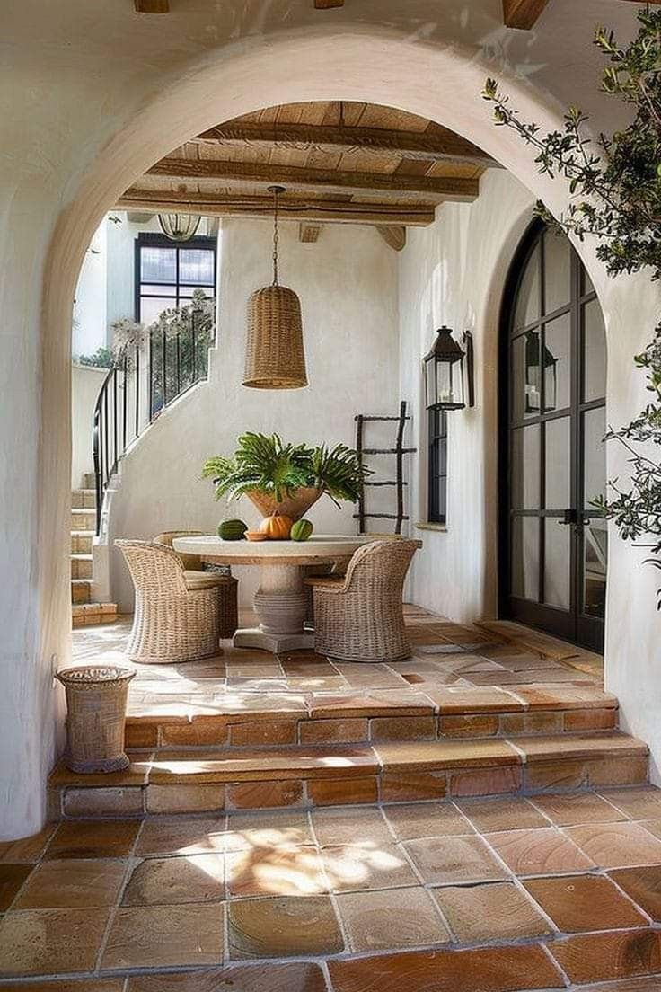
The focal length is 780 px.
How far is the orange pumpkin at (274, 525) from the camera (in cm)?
442.2
